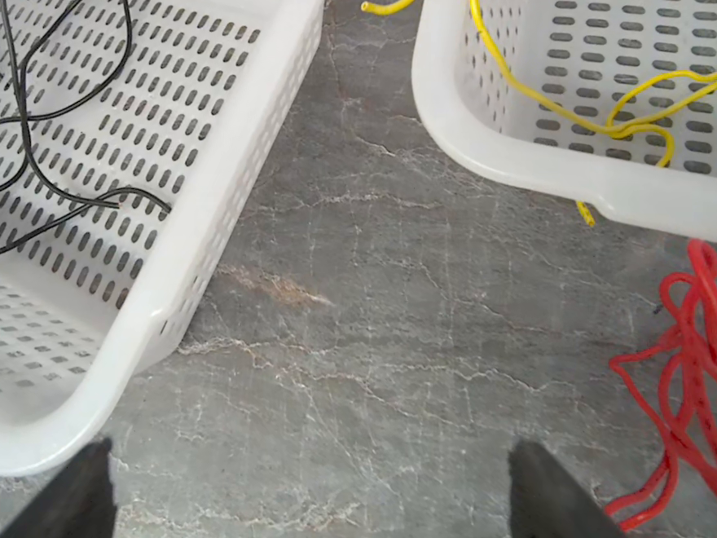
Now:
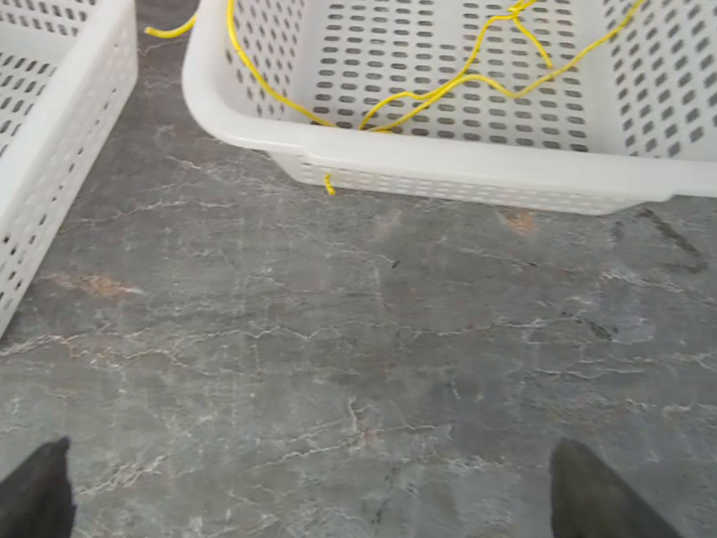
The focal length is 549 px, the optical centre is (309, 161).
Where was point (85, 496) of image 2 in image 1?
[272, 529]
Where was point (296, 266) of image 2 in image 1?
[519, 295]
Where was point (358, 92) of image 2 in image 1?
[606, 66]
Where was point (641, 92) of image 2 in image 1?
out of view
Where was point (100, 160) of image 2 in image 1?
[279, 137]
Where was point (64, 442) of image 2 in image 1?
[250, 468]
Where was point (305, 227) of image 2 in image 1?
[530, 243]
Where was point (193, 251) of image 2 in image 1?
[388, 260]
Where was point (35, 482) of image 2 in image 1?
on the gripper
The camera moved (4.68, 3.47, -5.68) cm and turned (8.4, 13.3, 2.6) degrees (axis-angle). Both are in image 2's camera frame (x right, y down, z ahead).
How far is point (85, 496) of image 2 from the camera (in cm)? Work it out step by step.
Same point in image 1: (272, 529)
Lens distortion: small, but non-square pixels can throw off triangulation
Estimated depth ≈ 26.1 cm
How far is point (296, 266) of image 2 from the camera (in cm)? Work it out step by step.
Same point in image 1: (519, 295)
Lens distortion: small, but non-square pixels can throw off triangulation
Estimated depth ≈ 31.0 cm
